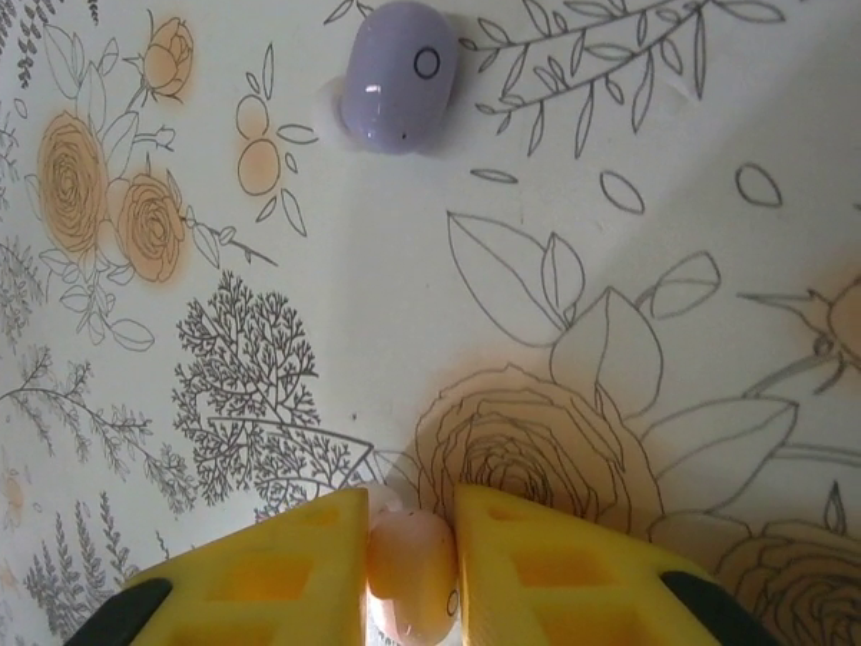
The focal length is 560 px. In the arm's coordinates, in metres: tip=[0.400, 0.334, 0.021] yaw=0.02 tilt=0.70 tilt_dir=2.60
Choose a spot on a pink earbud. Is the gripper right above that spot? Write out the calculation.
Pink earbud: at (410, 586)
Where the gripper would land: (413, 514)
Offset right in the picture ≈ 0.004 m
Offset up in the picture ≈ -0.008 m
Picture right, in the arm's axes = (cos(yaw), sin(yaw)) = (cos(0.02), sin(0.02)) = (1.000, 0.020)
Picture up, in the arm's axes = (-sin(yaw), cos(yaw)) = (-0.020, 1.000)
Move = offset right * picture right + offset up * picture up = 0.004 * (1.000, 0.020) + (-0.008) * (-0.020, 1.000) = (0.004, -0.008) m
New position = tip + move = (0.400, 0.334) + (0.004, -0.008) = (0.404, 0.326) m
Length of the move = sqrt(0.004^2 + (-0.008)^2) = 0.009 m
Lined up (within 0.02 m)? 0.009 < 0.02, so yes
